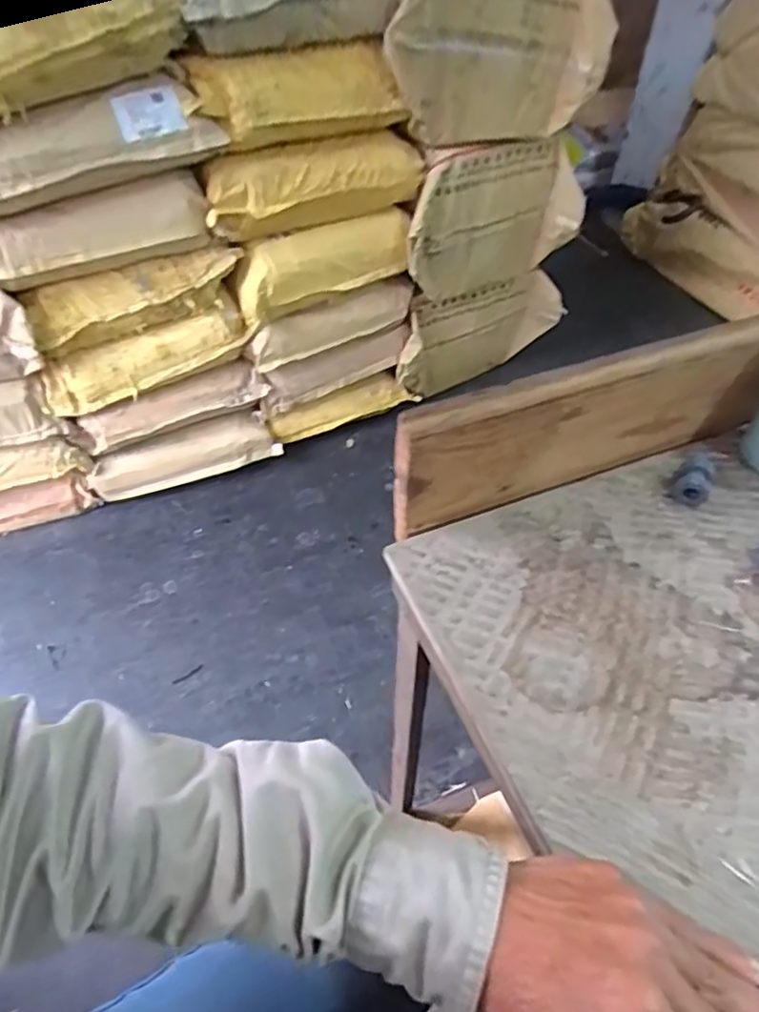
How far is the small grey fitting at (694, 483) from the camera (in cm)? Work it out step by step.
Endpoints: (704, 452), (682, 504)
Real span: about 4.1 cm
Span in pixels = sqrt((704 - 682)^2 + (504 - 452)^2) = 56 px
Focal length: about 620 px
Depth = focal length * real span / span in pixels = 620 * 4.1 / 56 = 45.4 cm
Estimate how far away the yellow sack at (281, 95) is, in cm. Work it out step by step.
Endpoints: (200, 104), (397, 88)
Real span: about 34.2 cm
Span in pixels = sqrt((397 - 200)^2 + (104 - 88)^2) = 198 px
Depth = focal length * real span / span in pixels = 620 * 34.2 / 198 = 107.1 cm
